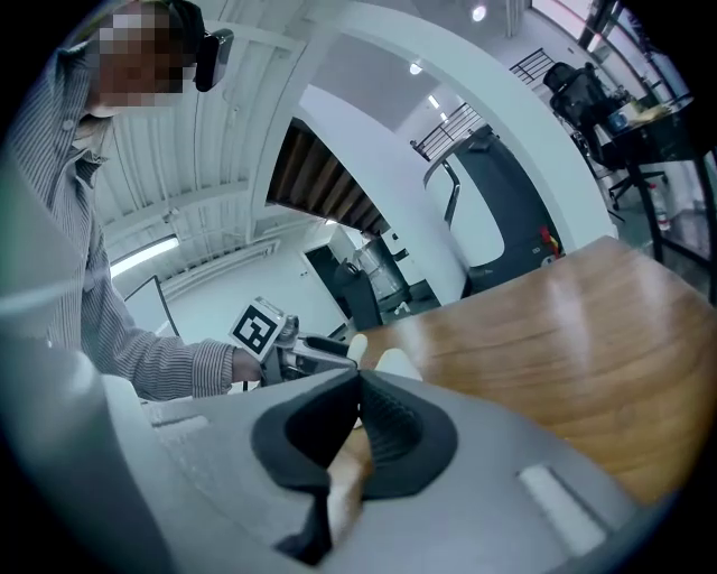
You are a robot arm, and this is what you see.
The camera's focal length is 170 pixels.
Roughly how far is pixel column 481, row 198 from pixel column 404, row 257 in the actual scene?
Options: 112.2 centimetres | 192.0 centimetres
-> 112.2 centimetres
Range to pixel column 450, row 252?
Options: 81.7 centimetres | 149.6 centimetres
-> 149.6 centimetres
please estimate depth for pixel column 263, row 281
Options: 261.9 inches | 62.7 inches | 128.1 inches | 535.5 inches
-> 128.1 inches
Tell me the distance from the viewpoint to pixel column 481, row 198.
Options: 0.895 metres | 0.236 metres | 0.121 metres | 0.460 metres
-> 0.895 metres
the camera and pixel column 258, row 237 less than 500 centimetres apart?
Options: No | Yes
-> Yes
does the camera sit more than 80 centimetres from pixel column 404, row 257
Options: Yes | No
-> Yes
